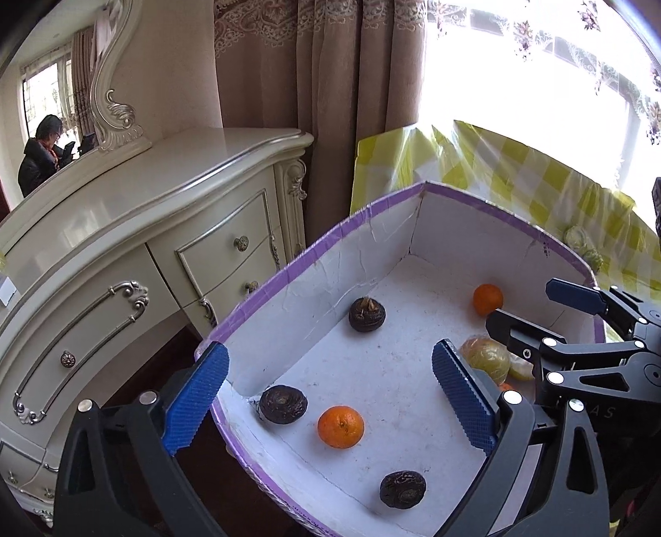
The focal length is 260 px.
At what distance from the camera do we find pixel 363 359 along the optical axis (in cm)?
24.8

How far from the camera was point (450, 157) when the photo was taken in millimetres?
356

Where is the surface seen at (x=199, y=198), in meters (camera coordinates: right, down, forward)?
(-0.171, -0.092, 0.297)

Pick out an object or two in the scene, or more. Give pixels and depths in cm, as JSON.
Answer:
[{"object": "cream dresser", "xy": [134, 230], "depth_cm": 24.5}]

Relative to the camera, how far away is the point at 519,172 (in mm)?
419

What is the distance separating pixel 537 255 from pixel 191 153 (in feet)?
1.908

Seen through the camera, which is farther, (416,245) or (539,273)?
(416,245)

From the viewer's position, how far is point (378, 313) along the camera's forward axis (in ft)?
0.866

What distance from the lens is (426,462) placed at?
16.7 cm

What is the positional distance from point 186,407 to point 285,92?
636 mm

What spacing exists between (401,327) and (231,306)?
0.338m

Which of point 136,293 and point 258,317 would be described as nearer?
point 258,317

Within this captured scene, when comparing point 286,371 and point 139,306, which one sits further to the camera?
point 139,306

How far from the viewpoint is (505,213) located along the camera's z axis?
0.799 ft

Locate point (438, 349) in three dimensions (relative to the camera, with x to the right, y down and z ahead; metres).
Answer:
(0.045, 0.034, 0.097)

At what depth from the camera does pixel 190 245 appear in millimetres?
348

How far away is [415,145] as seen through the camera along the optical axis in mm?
289

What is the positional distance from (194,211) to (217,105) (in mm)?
581
